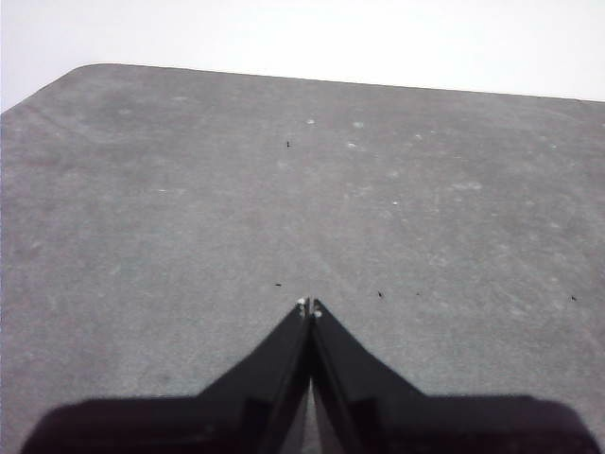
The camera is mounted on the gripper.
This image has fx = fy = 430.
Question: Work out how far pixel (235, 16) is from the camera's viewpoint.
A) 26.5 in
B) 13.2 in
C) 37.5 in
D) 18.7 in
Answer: A)

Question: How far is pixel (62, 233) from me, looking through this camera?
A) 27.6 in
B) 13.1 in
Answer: B)

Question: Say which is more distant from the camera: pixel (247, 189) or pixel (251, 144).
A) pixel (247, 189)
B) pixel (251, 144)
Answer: B)

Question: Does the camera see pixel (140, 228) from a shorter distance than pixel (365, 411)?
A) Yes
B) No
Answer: B)

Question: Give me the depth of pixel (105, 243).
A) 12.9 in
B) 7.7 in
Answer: A)

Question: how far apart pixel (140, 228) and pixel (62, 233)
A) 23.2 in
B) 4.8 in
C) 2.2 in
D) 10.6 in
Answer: C)

